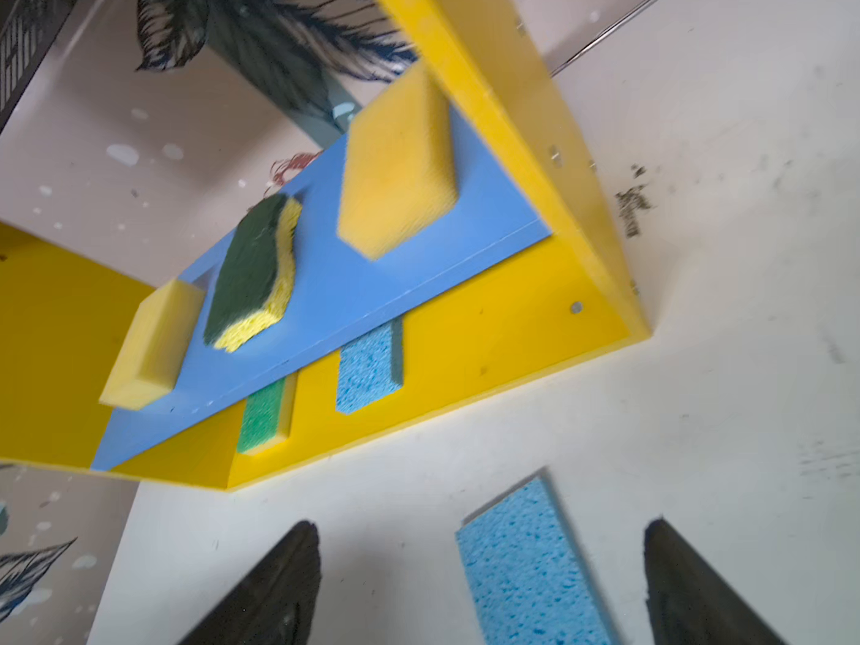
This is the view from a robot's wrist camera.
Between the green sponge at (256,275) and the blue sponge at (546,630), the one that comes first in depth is the blue sponge.
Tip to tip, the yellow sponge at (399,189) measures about 0.12 m.
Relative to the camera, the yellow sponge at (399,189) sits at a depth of 0.22 m.
